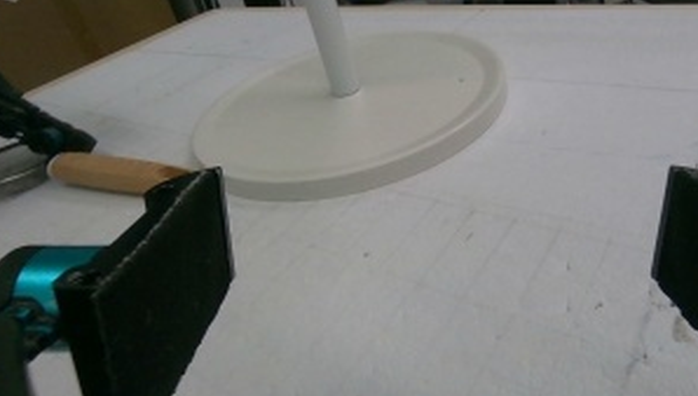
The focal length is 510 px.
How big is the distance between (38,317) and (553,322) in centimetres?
14.7

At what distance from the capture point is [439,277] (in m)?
0.196

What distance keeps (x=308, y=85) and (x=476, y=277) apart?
0.215 m

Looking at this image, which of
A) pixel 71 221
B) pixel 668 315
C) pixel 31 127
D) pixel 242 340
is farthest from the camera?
pixel 31 127

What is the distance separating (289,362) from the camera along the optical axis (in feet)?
0.600

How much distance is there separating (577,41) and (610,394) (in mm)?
274

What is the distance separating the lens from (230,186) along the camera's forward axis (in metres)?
0.282

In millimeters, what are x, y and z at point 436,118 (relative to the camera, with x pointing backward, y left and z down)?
(-275, -49, -44)

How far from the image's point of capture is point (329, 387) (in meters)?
0.170

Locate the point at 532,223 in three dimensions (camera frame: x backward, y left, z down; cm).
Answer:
(-20.7, -7.6, 1.1)

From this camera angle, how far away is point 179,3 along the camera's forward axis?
1847 millimetres

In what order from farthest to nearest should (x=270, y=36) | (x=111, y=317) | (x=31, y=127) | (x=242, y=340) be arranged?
(x=270, y=36) > (x=31, y=127) > (x=242, y=340) > (x=111, y=317)

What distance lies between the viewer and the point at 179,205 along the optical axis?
0.276 ft

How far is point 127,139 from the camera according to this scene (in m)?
0.387

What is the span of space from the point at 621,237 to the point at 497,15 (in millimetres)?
291

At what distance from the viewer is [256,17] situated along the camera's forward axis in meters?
0.604

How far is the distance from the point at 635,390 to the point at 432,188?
0.126 m

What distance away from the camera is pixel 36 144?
0.345m

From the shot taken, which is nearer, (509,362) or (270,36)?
(509,362)

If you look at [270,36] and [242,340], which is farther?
[270,36]

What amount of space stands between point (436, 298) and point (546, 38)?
0.254 metres

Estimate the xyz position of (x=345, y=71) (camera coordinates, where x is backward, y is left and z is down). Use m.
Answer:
(-0.322, 0.002, -0.081)

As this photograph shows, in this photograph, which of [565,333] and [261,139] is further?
[261,139]
